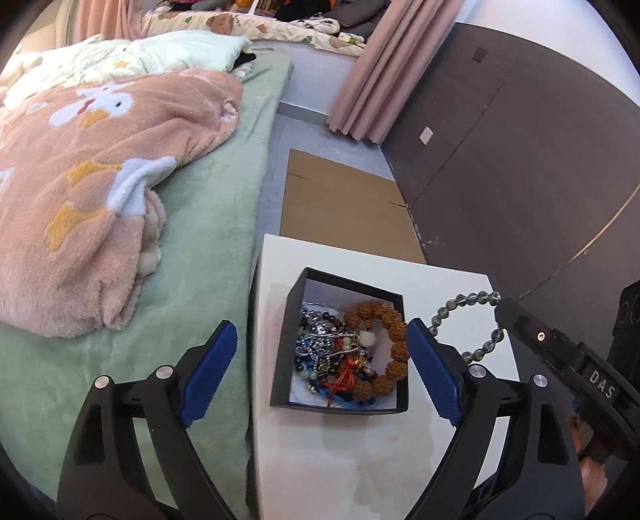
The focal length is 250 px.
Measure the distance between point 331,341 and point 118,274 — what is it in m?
0.209

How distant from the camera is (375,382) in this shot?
0.186m

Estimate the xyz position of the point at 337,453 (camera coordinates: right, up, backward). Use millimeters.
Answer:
(16, -185, -177)

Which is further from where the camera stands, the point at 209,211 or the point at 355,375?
the point at 209,211

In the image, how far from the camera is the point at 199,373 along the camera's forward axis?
0.241 ft

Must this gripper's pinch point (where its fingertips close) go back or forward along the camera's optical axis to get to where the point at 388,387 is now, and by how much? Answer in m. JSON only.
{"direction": "forward", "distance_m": 0.048}

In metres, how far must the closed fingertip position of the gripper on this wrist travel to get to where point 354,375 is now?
0.105

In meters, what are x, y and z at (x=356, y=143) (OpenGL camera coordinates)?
(0.255, 0.803, -1.608)

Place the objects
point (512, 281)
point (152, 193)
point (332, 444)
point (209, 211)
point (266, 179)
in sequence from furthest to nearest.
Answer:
point (266, 179) → point (512, 281) → point (209, 211) → point (152, 193) → point (332, 444)

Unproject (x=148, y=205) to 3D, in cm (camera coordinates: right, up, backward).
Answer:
(-18.3, 5.5, -21.2)

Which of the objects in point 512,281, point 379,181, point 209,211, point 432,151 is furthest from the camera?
point 379,181

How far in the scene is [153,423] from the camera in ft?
0.150

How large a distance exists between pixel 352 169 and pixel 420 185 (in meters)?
0.404

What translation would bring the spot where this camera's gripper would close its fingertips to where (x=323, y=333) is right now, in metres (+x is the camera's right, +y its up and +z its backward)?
(0.004, -0.038, -0.097)

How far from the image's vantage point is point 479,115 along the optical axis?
829 millimetres

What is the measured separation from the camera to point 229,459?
146mm

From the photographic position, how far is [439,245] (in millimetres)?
1049

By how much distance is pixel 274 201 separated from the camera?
0.990 metres

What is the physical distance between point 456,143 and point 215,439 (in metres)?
1.326

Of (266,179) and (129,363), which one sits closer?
(129,363)

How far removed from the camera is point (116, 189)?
0.172 m

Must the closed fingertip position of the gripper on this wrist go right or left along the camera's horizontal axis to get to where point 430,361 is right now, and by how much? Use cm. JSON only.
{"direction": "right", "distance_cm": 4.4}

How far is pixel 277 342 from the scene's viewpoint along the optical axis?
0.740 ft

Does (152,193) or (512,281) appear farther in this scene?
(512,281)

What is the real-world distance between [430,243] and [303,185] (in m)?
0.669

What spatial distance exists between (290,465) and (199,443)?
81mm

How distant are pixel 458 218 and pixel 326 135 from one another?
1.033 m
